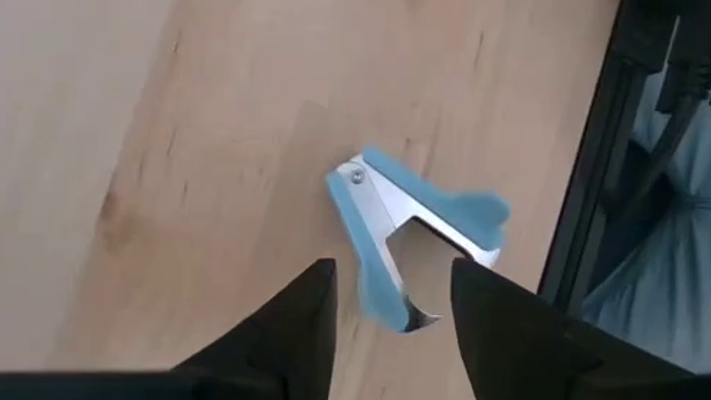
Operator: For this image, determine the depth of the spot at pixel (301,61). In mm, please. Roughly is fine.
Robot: 149 millimetres
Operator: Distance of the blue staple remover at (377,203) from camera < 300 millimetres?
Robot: yes
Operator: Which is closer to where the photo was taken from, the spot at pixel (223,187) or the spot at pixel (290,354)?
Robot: the spot at pixel (290,354)
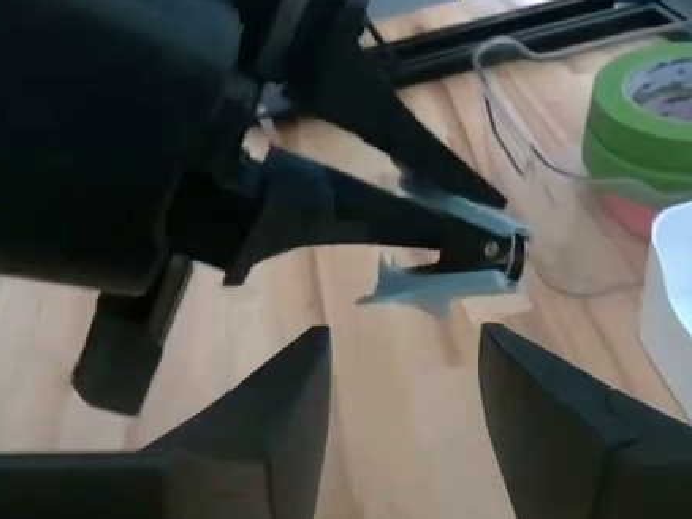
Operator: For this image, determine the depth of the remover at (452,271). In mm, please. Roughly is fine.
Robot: 148 millimetres
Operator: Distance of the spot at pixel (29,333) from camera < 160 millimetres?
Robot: no
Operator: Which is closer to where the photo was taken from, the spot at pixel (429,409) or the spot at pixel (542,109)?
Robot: the spot at pixel (429,409)
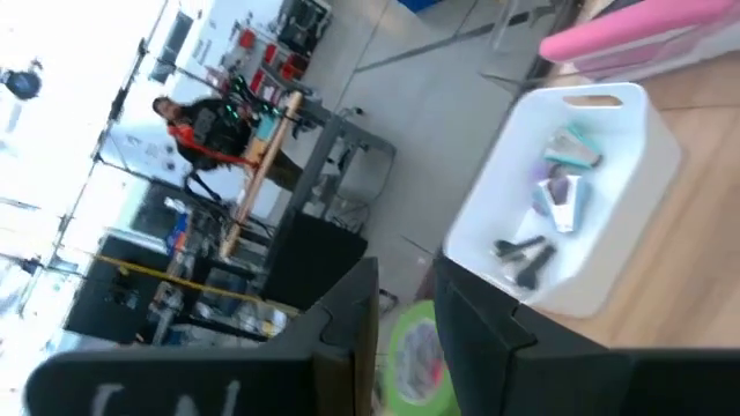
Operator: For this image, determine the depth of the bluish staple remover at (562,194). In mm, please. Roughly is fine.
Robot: 378 millimetres
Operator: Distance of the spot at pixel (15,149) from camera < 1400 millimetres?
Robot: no
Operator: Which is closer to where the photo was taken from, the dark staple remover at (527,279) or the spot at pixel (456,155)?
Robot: the dark staple remover at (527,279)
